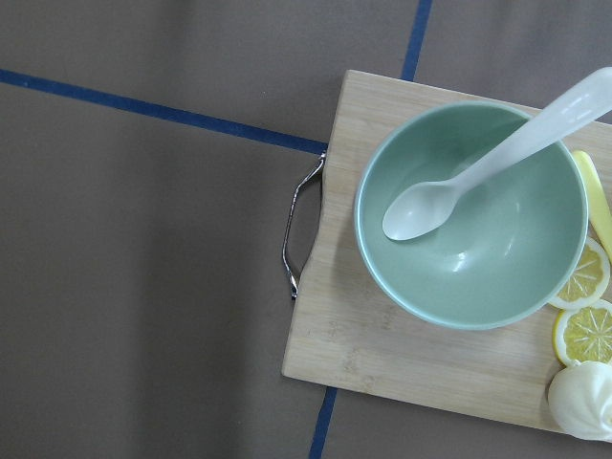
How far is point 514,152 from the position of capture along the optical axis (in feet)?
0.857

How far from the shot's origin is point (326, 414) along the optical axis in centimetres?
35.8

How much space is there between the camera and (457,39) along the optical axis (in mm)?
340

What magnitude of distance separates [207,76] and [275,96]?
0.182ft

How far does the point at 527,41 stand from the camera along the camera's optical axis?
0.339 metres

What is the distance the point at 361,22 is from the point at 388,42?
0.026 metres

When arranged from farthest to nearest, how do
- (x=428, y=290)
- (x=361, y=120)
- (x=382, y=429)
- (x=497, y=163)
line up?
(x=382, y=429), (x=361, y=120), (x=428, y=290), (x=497, y=163)

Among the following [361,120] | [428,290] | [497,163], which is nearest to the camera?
[497,163]

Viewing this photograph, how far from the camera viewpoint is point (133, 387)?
360 millimetres

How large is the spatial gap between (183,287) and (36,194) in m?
0.137

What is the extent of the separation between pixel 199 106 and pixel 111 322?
0.187 metres

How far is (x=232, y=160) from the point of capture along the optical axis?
0.348 metres

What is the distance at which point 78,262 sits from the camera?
0.354 meters

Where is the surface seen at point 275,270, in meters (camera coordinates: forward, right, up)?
(0.353, -0.025, -0.034)

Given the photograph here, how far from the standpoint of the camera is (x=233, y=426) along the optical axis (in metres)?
0.361

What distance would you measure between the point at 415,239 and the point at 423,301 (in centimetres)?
5.1

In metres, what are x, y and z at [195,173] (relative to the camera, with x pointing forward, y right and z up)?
(0.349, -0.088, 0.043)

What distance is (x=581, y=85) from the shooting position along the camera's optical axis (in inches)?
9.37

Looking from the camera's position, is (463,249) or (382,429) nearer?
(463,249)

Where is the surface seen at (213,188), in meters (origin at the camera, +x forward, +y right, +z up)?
(0.349, -0.074, 0.031)

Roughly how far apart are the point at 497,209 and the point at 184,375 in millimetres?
272

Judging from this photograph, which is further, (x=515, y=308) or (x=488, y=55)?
(x=488, y=55)

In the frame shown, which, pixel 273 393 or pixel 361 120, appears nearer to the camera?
pixel 361 120
